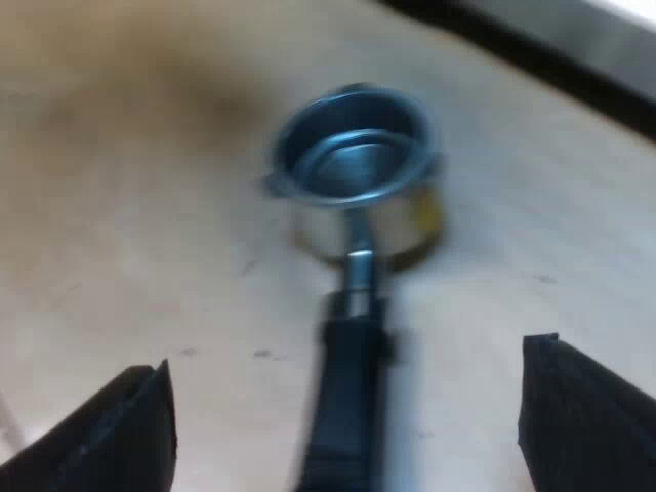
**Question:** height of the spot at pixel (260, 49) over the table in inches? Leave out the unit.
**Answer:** 0.0

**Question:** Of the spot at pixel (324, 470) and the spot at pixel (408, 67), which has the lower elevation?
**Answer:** spot at pixel (408, 67)

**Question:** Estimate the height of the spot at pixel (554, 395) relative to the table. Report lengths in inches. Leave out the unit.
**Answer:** 4.1

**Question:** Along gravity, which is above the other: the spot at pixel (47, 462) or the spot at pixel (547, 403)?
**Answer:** spot at pixel (47, 462)

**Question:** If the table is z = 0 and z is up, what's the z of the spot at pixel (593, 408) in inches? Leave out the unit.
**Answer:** 4.5

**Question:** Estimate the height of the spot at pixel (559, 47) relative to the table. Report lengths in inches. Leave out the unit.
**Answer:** 0.9

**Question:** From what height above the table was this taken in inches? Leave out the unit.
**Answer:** 7.8

